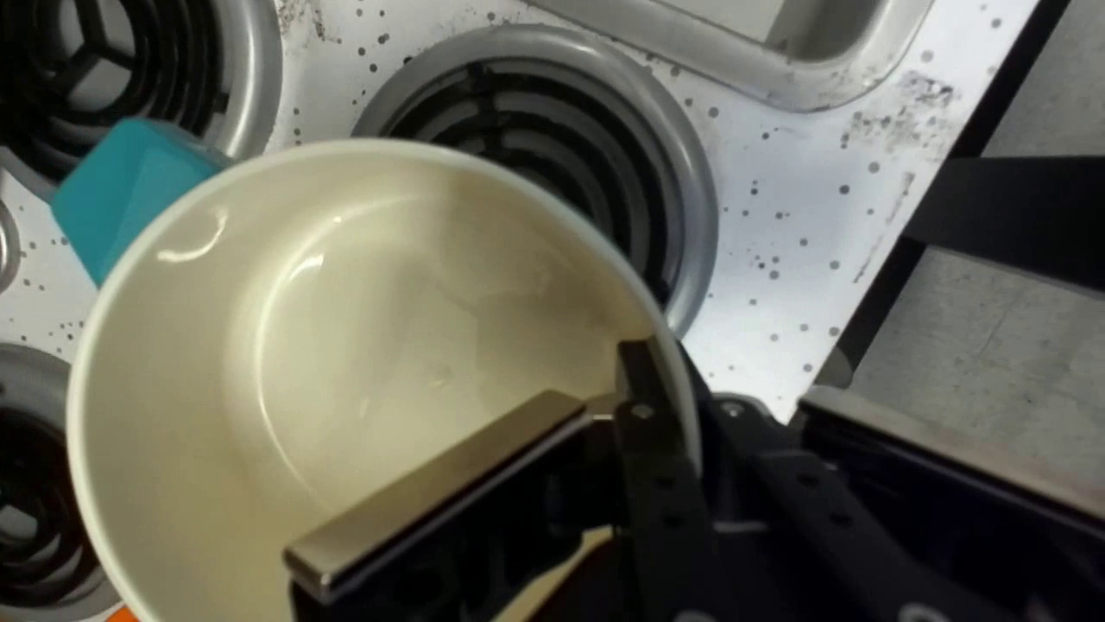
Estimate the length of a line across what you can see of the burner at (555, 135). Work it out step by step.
Real size ≈ 11.0 cm
Edges: (419, 54), (716, 230)
Size in the image = √((716 - 419)² + (230 - 54)²) = 345 px
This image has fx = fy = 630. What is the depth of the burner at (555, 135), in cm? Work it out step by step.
Distance = focal length × real size / size in the image = 630 × 11.0 / 345 = 20.1 cm
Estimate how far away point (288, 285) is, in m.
0.178
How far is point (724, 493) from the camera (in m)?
0.115
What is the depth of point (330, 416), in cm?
18.5
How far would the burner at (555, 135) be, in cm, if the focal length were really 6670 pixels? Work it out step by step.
Distance = focal length × real size / size in the image = 6670 × 11.0 / 345 = 212.7 cm
